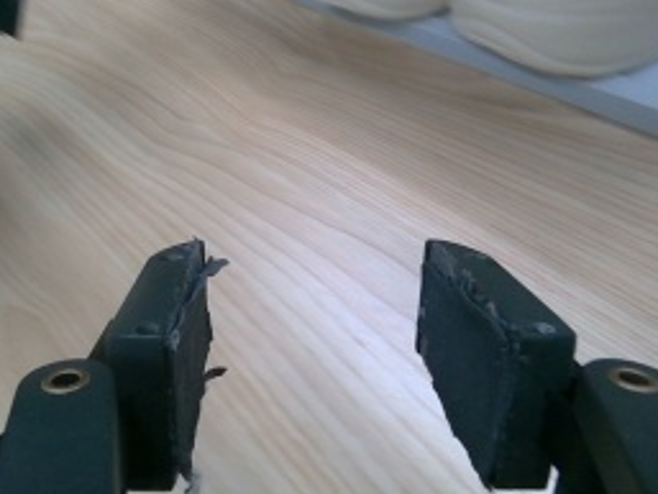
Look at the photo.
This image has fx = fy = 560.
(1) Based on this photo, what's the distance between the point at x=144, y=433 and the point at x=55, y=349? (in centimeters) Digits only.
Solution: 18.2
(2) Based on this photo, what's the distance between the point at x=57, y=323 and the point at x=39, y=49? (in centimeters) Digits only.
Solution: 23.5
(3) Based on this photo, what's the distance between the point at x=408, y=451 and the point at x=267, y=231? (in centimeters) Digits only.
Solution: 10.4
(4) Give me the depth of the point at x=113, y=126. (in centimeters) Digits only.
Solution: 30.0
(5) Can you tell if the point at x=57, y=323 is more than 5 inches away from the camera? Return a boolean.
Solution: True
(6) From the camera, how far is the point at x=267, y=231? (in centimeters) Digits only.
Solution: 23.2
